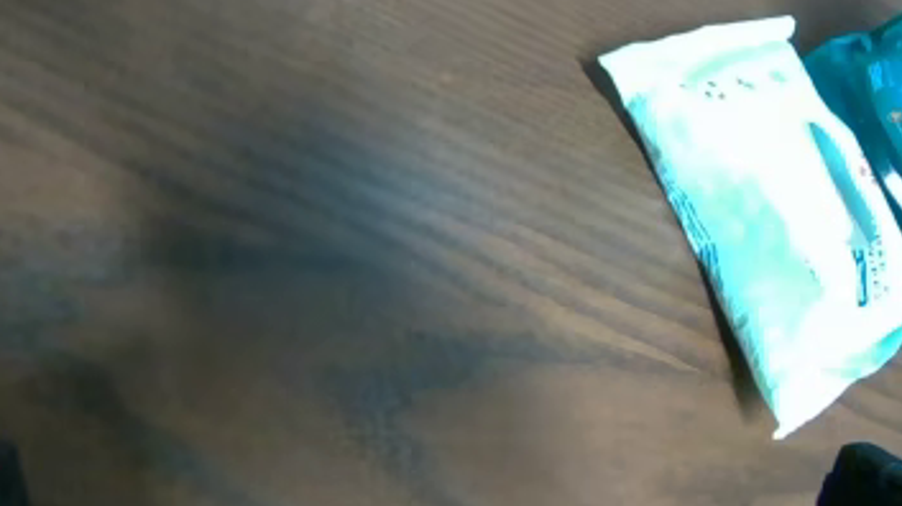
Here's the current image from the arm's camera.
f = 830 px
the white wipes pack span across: 2.3 inches.
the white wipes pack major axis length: 4.5 inches.
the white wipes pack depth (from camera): 9.4 inches.
